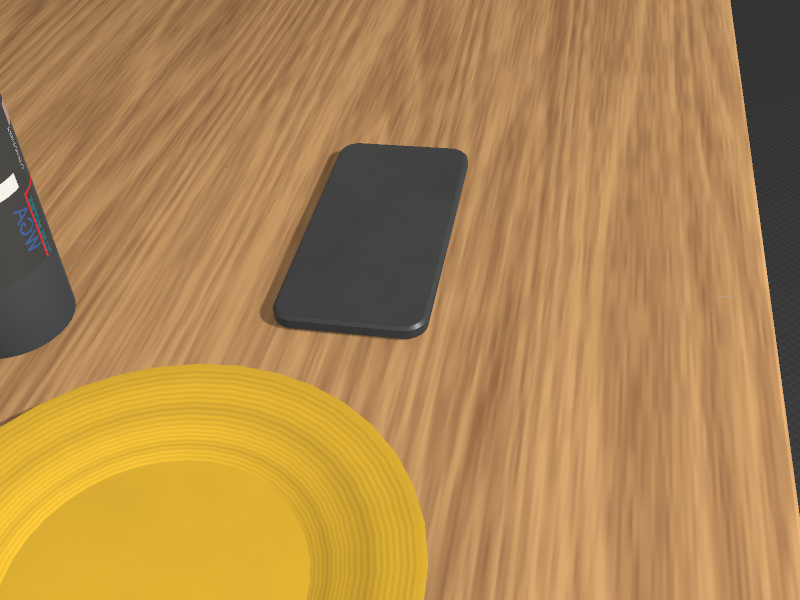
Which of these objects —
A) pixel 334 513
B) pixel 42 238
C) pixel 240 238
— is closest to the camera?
pixel 334 513

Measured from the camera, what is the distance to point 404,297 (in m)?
0.46

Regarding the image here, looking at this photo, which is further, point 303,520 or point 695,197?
point 695,197

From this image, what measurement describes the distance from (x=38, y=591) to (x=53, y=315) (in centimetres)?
14.9

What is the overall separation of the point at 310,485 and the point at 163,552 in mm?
61

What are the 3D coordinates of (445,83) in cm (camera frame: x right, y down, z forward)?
(3.0, -14.3, 63.5)

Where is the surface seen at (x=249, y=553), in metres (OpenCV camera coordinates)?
(-0.057, 0.095, 0.362)

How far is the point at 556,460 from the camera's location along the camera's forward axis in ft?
1.29

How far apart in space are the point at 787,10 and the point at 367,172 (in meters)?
2.60

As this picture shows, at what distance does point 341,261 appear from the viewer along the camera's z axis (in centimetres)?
48.5

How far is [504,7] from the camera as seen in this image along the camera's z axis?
71.7 centimetres

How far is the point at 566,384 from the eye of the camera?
0.42m

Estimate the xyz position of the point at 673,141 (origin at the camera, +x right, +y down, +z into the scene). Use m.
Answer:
(0.162, -0.094, 0.568)

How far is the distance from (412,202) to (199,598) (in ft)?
0.82

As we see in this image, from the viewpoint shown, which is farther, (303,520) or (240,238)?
(240,238)

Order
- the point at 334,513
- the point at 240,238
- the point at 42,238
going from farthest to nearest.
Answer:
the point at 240,238 > the point at 42,238 > the point at 334,513

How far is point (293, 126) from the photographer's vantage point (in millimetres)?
603

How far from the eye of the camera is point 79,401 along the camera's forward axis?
410mm

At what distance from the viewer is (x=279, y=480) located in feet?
1.26

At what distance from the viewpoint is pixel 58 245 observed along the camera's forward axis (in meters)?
0.52

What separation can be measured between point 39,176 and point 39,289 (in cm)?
15.3

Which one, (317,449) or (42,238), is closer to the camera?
(317,449)

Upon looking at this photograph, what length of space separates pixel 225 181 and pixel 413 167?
0.11m
